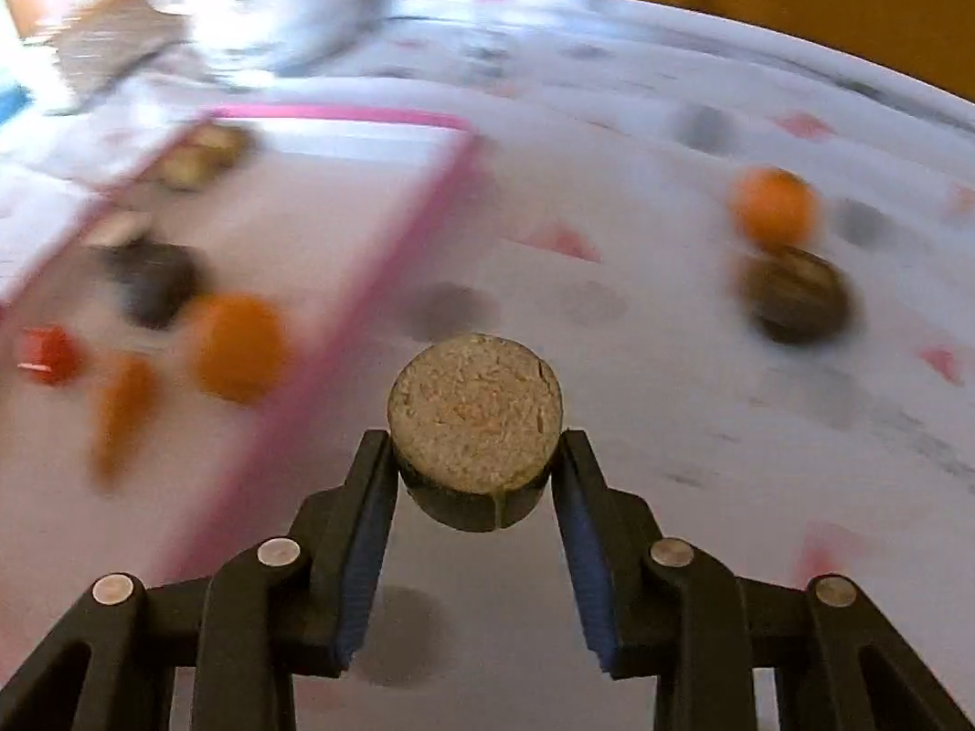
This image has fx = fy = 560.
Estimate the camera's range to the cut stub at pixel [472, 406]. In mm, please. about 108 mm
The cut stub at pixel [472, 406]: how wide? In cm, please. about 3.4 cm
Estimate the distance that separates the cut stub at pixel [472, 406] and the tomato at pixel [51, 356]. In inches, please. about 8.0 in
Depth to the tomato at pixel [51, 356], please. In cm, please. about 19.5 cm
